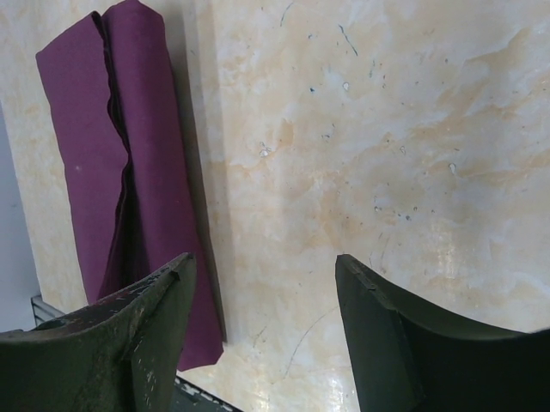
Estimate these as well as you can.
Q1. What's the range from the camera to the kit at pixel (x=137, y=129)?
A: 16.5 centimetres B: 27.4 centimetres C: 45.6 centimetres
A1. B: 27.4 centimetres

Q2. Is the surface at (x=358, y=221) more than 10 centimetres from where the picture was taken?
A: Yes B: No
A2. A: Yes

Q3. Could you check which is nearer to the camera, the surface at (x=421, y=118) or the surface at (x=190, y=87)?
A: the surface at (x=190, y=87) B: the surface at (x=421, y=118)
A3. B: the surface at (x=421, y=118)

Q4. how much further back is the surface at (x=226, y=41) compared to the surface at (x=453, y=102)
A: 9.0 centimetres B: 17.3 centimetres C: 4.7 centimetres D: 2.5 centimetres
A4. A: 9.0 centimetres

